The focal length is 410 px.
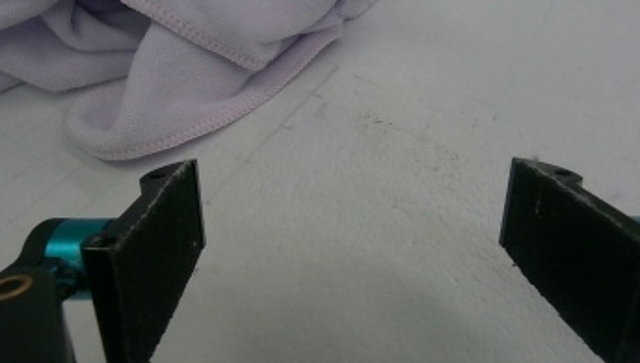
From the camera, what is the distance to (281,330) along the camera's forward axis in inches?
4.85

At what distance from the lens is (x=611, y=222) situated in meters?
0.068

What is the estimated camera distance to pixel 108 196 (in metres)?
0.157

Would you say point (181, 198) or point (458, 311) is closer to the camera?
point (181, 198)

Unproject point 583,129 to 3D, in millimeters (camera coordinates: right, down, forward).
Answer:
(108, -21, 167)

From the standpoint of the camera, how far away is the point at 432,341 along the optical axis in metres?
0.120

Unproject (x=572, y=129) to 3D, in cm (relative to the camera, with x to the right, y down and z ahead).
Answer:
(10.4, -2.2, 16.7)

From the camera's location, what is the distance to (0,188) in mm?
161

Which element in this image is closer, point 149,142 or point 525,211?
point 525,211

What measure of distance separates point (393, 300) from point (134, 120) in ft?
0.398

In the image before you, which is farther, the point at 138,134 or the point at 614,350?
the point at 138,134

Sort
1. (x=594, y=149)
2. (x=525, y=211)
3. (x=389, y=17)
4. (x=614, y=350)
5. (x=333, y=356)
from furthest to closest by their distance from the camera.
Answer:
(x=389, y=17) > (x=594, y=149) > (x=333, y=356) > (x=525, y=211) > (x=614, y=350)

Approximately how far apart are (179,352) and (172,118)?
9.5 cm

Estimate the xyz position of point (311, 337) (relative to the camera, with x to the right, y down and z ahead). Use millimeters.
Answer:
(-3, 46, 122)

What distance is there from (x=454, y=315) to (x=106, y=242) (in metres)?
0.101

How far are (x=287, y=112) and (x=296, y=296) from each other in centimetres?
8.5

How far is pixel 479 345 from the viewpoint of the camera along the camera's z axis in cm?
11.9

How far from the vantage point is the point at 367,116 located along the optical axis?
0.177 meters

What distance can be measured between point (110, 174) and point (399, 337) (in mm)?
127

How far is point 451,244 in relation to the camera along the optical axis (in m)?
0.138

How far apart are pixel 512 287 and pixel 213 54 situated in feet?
0.474

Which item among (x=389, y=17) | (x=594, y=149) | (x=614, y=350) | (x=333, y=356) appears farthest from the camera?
(x=389, y=17)

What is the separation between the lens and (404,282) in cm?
13.1
